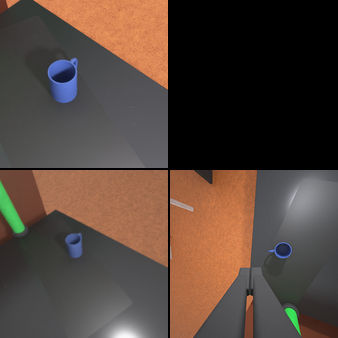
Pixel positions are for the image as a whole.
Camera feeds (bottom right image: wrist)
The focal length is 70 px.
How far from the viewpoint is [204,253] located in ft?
5.628

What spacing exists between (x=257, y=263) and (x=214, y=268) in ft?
4.995

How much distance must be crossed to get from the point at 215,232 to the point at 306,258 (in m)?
1.624

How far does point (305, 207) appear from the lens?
1.135ft

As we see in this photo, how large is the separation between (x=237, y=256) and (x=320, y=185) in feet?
4.185

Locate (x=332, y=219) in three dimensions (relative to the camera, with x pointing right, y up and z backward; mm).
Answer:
(345, 149, -316)

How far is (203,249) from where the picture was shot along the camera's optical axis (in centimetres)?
171.4

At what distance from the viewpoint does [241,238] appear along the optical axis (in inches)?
50.80

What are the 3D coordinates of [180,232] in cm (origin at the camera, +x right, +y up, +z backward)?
(-203.3, 58.4, -198.9)

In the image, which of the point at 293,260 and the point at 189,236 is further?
the point at 189,236

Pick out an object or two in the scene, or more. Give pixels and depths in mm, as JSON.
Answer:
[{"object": "mug", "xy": [282, 250], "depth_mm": 403}]

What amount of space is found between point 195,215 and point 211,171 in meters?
0.934

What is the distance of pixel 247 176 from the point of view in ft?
3.691

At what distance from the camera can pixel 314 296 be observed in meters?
0.375

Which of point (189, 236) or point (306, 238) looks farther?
point (189, 236)

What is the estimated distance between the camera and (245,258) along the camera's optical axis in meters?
1.309

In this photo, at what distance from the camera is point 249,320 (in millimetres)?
506

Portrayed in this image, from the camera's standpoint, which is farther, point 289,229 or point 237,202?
point 237,202
